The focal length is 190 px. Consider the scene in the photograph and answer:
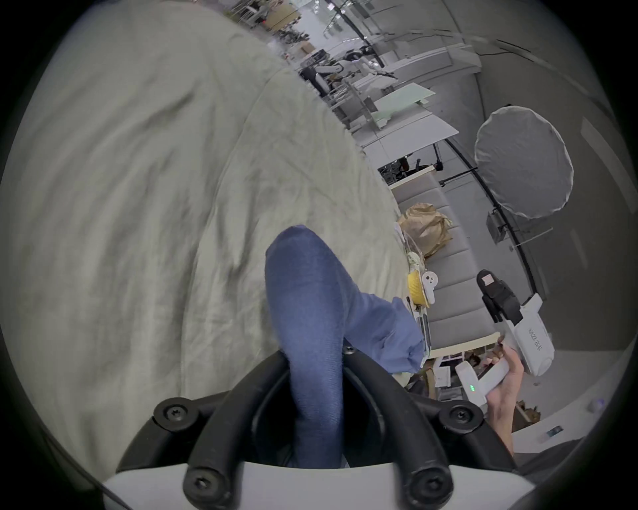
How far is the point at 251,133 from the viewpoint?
197mm

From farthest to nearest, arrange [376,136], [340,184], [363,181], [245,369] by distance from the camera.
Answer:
1. [376,136]
2. [363,181]
3. [340,184]
4. [245,369]

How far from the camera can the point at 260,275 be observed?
0.153 meters

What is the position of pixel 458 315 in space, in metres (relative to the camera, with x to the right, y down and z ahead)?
(0.708, 0.302, 0.762)

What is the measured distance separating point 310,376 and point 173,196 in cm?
13.9

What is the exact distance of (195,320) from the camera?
0.318 feet

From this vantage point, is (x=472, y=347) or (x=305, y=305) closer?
(x=305, y=305)

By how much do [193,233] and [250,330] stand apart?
8.1 cm

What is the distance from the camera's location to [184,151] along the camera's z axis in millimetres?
115

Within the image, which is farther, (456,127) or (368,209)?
(456,127)

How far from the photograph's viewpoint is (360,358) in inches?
3.13

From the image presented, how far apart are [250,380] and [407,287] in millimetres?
705

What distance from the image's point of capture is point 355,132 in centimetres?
369.4

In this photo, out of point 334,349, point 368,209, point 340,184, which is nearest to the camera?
point 334,349

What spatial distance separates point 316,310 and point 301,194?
0.202m

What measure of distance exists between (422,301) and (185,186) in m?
0.780

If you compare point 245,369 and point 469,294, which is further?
point 469,294

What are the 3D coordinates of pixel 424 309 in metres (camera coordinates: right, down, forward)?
(0.545, 0.280, 0.859)

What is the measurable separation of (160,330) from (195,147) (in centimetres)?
14.6

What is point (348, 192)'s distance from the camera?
430mm

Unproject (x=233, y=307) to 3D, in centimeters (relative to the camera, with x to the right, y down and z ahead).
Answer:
(-6.1, 3.7, 12.3)

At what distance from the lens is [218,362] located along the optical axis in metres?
0.098

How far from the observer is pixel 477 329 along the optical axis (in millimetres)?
669
